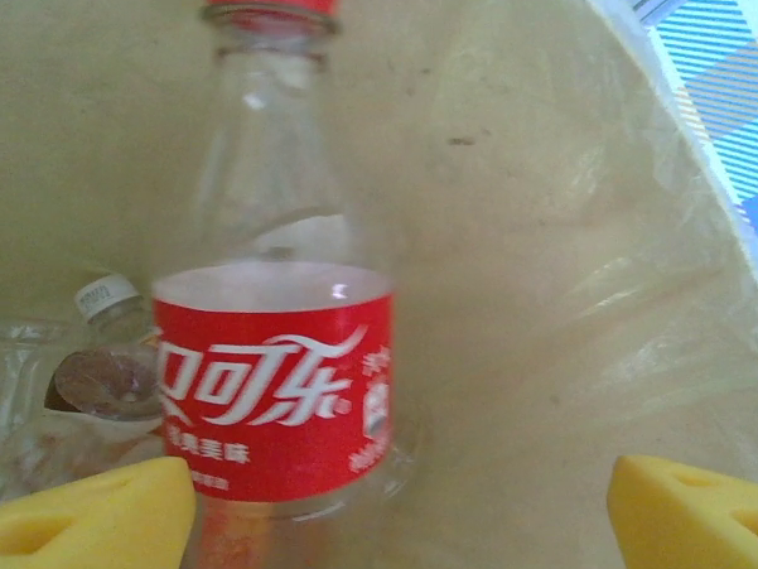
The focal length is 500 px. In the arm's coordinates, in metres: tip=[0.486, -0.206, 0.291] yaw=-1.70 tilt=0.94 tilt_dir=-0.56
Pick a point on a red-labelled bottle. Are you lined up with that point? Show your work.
Red-labelled bottle: pixel (271, 382)
Where the gripper would land if lowered straight down: (333, 483)
Gap right in the picture ≈ -0.020 m
Gap up in the picture ≈ 0.021 m
Picture right, in the arm's axes = (cos(yaw), sin(yaw)) = (cos(-1.70), sin(-1.70)) = (-0.129, -0.992)
Picture up, in the arm's axes = (-sin(yaw), cos(yaw)) = (0.992, -0.129)
Move = gap right · picture right + gap up · picture up = -0.020 · (-0.129, -0.992) + 0.021 · (0.992, -0.129) = (0.023, 0.017) m
Goal = tip + move = (0.486, -0.206) + (0.023, 0.017) = (0.509, -0.189) m
Distance to move = √(0.023² + 0.017²) = 0.029 m
Lined up (within 0.02 m)? 0.029 ≥ 0.02, so no
